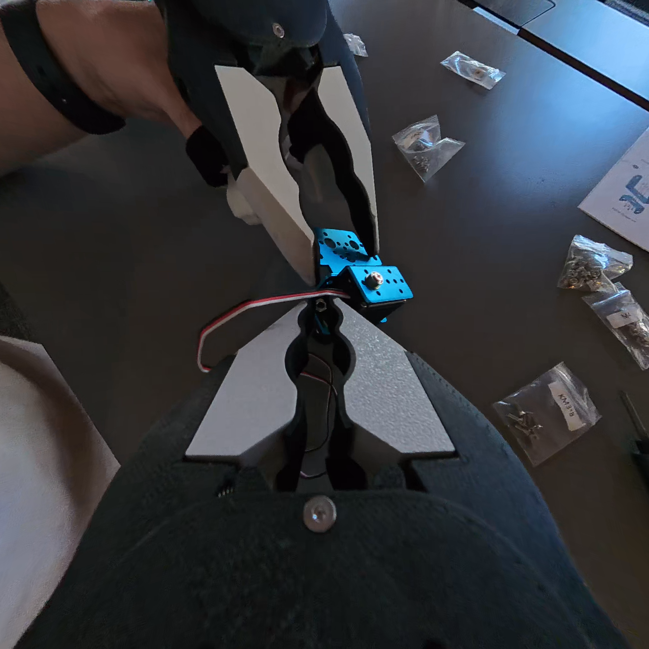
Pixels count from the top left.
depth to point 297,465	15.8 centimeters
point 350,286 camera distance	14.4 centimeters
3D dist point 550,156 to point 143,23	33.4 centimeters
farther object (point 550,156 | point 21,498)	Point 550,156
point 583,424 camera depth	17.5 centimeters
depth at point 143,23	13.5 centimeters
